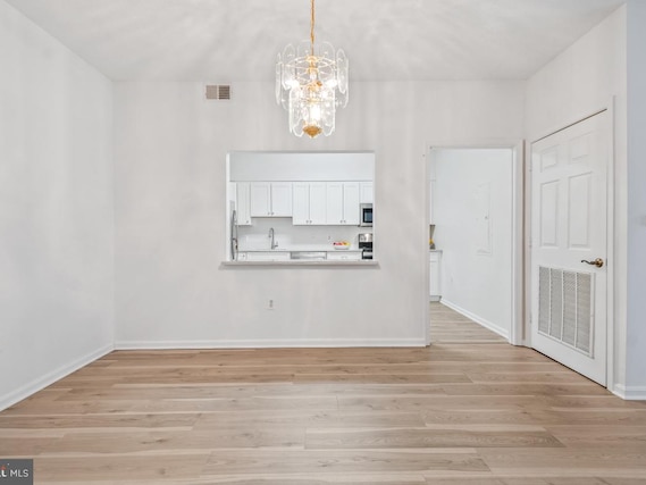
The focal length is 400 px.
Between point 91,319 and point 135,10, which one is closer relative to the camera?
point 135,10

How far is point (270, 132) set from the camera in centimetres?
431

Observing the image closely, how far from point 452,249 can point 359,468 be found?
17.1 feet

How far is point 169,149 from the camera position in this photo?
4.27 m

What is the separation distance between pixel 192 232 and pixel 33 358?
1788 mm

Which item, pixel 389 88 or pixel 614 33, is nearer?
pixel 614 33

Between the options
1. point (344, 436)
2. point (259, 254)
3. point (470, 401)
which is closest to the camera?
point (344, 436)

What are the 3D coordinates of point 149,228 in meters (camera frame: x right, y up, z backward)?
(-1.86, 0.15, -4.27)

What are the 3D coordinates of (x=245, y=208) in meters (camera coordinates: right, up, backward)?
(-1.44, 0.64, -7.47)

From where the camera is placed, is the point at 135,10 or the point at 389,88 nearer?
the point at 135,10

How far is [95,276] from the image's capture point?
12.9 feet

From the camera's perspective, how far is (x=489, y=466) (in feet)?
6.79

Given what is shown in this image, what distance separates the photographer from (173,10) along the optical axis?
9.88ft

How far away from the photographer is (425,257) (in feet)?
14.2

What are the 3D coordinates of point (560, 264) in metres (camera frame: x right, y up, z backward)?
(2.19, -0.20, -3.73)

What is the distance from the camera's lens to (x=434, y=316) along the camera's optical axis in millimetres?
6015

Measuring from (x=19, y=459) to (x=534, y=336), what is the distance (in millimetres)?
4372

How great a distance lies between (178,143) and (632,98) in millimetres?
4010

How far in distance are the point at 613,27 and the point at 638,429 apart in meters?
2.84

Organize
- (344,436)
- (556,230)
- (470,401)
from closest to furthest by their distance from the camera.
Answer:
(344,436)
(470,401)
(556,230)

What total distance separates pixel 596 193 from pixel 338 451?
9.14ft

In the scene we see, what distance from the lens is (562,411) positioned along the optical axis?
2.72 meters

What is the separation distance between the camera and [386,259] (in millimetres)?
4353
